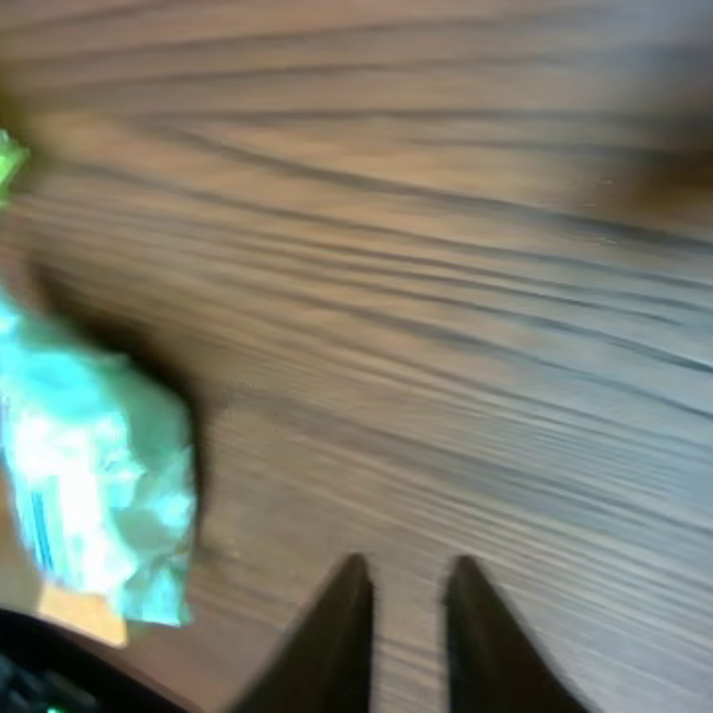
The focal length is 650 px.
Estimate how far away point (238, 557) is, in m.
0.24
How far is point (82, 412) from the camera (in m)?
0.18
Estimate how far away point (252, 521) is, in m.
0.22
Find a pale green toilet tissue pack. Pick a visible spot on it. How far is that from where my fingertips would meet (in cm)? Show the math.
Where the fingertips would meet: pixel (404, 589), depth ≈ 9.5 cm
Pale green toilet tissue pack: pixel (92, 428), depth ≈ 18.1 cm
Forward = object depth - fingertip depth = 18.1 - 9.5 = 8.6 cm
Right of the fingertips ≈ -8.9 cm
Down from the fingertips ≈ -1.4 cm
Distance = √(forward² + right² + down²) = √(8.6² + (-8.9)² + (-1.4)²) = 12.5 cm
